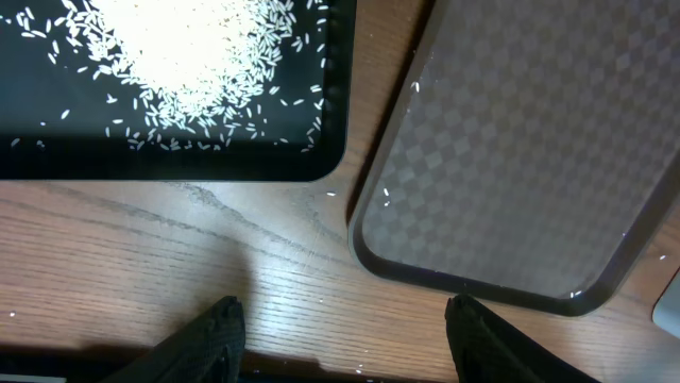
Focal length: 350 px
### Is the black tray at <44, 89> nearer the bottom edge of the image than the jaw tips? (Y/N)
N

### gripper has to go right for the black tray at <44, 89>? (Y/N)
N

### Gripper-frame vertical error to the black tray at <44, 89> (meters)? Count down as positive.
-0.037

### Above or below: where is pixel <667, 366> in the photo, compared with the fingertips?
below

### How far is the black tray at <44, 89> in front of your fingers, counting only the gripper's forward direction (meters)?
0.139

